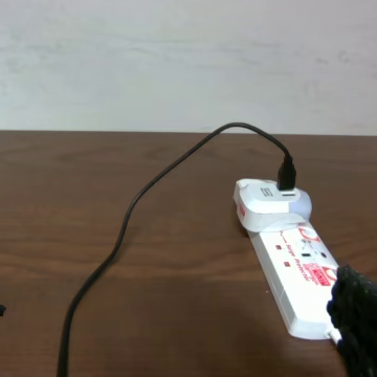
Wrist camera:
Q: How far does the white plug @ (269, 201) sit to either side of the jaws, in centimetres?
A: 12cm to the right
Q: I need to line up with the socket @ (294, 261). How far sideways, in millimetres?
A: 129mm to the right
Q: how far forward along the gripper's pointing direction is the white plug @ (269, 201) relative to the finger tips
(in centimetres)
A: 23cm
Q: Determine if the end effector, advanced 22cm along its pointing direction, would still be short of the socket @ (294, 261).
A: No
